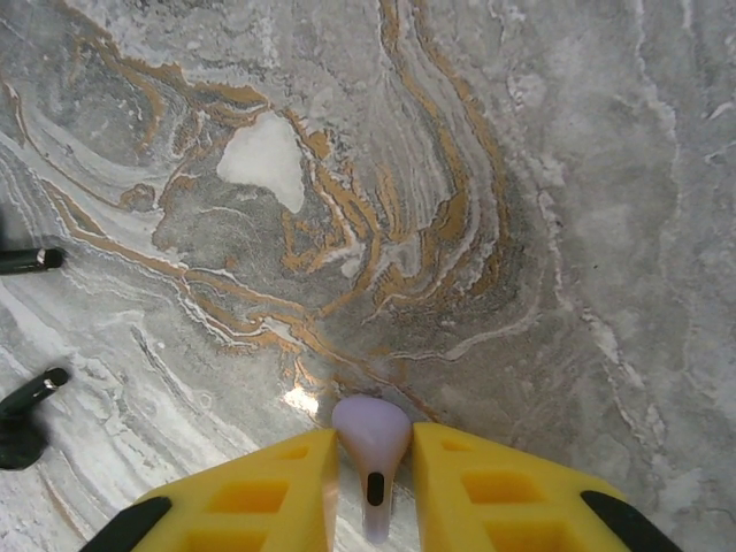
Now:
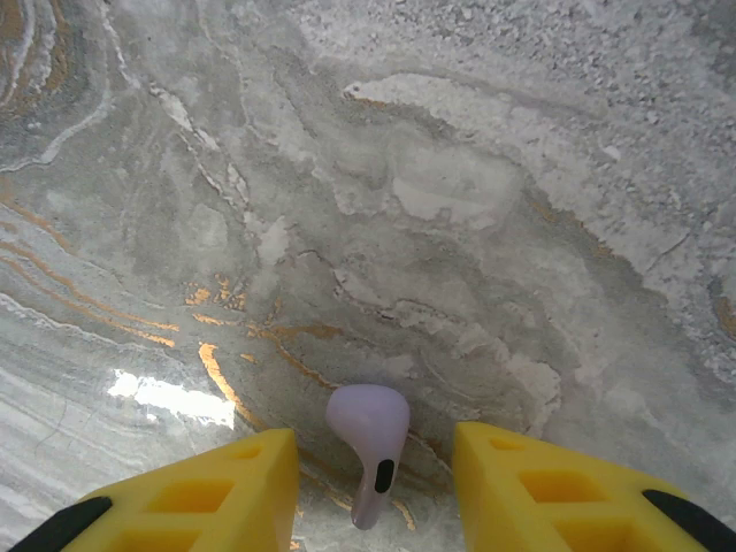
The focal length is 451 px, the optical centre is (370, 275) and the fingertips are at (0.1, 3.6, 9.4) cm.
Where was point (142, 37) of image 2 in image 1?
[587, 263]
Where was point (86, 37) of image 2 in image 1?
[527, 253]
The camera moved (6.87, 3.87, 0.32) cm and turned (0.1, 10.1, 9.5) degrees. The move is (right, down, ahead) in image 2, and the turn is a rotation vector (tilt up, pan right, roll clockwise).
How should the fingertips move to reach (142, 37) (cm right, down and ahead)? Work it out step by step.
Same point in image 1: (587, 263)
Lens distortion: small
Without the rotation = (587, 263) rotated by (-0.1, -10.1, -9.5) degrees = (492, 237)
Disparity in x = 492 - 142 = 350 px
Pixels from centre = 492 - 370 = 122 px
Depth = (focal length * move right - pixels from centre * move ahead) / disparity = (451 * 6.87 - 122 * 0.32) / 350 = (3098.37 - 39.04) / 350 = 3059.33 / 350 = 8.7 cm
Right of the camera = (x - centre x) * depth / focal length = (142 - 370) * 8.7 / 451 = -4.4 cm
Down from the camera = (y - centre y) * depth / focal length = (37 - 275) * 8.7 / 451 = -4.6 cm
From the fingertips = (right, down, depth) - fingertips = (-4.4, -4.6, 8.7) - (0.1, 3.6, 9.4) = (-4.5, -8.2, -0.7) cm
If I closed now, would that point be between the fingertips? no
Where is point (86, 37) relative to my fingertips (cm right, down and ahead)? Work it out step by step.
Same point in image 1: (527, 253)
Lens distortion: small
Without the rotation = (527, 253) rotated by (-0.1, -10.1, -9.5) degrees = (437, 237)
Disparity in x = 437 - 86 = 351 px
Pixels from centre = 437 - 370 = 67 px
Depth = (focal length * move right - pixels from centre * move ahead) / disparity = (451 * 6.87 - 67 * 0.32) / 351 = (3098.37 - 21.44) / 351 = 3076.93 / 351 = 8.8 cm
Right of the camera = (x - centre x) * depth / focal length = (86 - 370) * 8.8 / 451 = -5.5 cm
Down from the camera = (y - centre y) * depth / focal length = (37 - 275) * 8.8 / 451 = -4.6 cm
From the fingertips = (right, down, depth) - fingertips = (-5.5, -4.6, 8.8) - (0.1, 3.6, 9.4) = (-5.6, -8.2, -0.6) cm
If I closed now, would that point be between the fingertips? no
